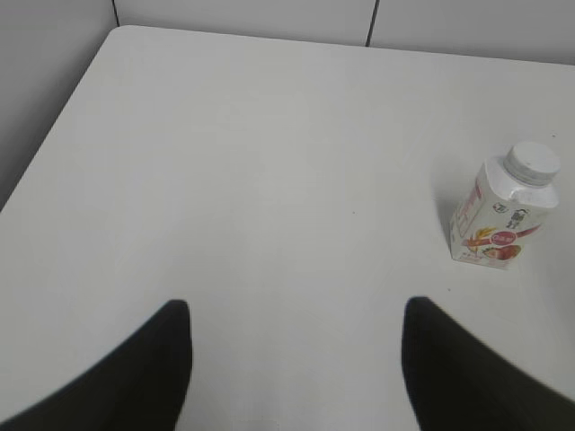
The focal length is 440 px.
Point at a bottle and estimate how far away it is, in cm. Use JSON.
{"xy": [508, 206], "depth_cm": 36.3}
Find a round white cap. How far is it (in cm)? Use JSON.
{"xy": [530, 161], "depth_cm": 35.4}
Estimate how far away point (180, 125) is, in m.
0.549
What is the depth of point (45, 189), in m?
0.465
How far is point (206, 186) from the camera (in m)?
0.482
